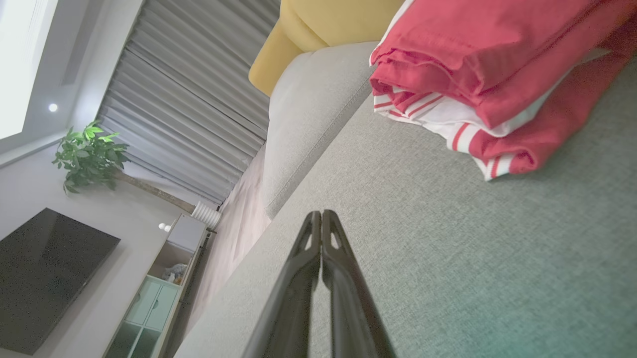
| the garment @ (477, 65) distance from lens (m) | 0.113 |
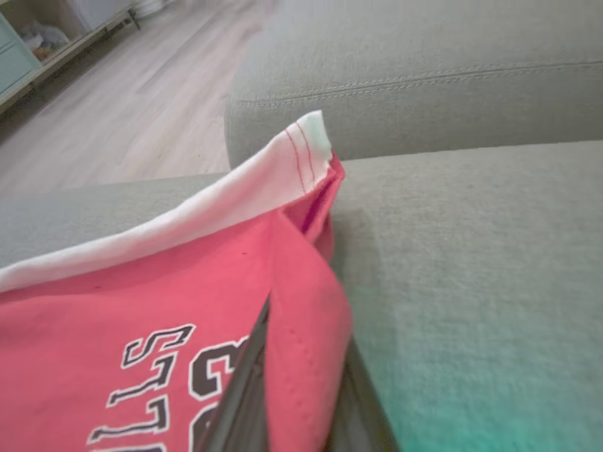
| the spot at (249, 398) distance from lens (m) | 0.059 |
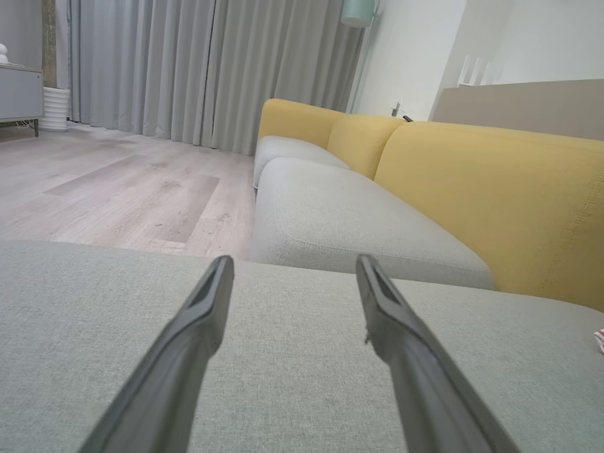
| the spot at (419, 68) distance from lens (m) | 2.031 |
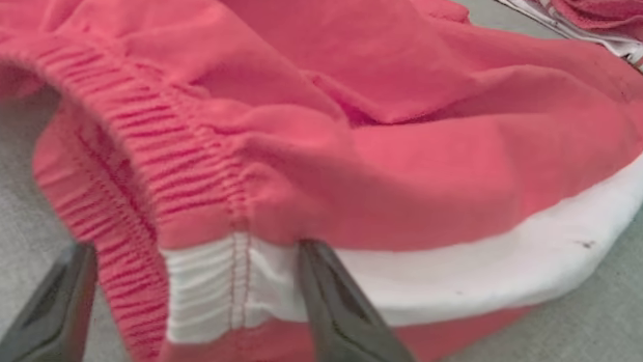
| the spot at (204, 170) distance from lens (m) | 0.093 |
